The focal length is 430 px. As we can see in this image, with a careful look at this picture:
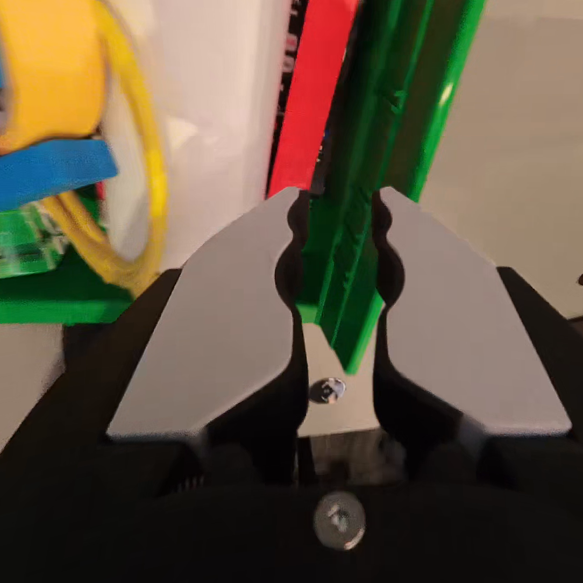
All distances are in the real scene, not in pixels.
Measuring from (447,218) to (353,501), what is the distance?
312 millimetres

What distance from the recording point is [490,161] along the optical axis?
0.30 metres

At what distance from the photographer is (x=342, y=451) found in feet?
5.95

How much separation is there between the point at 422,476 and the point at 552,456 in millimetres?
19

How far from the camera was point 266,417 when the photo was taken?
2.96 inches

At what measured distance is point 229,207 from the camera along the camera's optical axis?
0.19 meters

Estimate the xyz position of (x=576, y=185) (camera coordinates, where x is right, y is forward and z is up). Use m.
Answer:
(0.240, 0.326, 0.089)

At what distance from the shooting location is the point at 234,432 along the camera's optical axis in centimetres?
7.2

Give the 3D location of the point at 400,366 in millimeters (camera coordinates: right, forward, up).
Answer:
(19, 74, -12)

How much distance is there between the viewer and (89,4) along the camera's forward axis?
0.422 feet

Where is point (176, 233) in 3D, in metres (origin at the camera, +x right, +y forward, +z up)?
(-0.046, 0.187, 0.026)

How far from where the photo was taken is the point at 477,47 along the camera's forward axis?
24.3cm

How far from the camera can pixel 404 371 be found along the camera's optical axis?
0.07m

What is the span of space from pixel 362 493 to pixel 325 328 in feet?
0.66

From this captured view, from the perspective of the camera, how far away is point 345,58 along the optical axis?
0.651ft
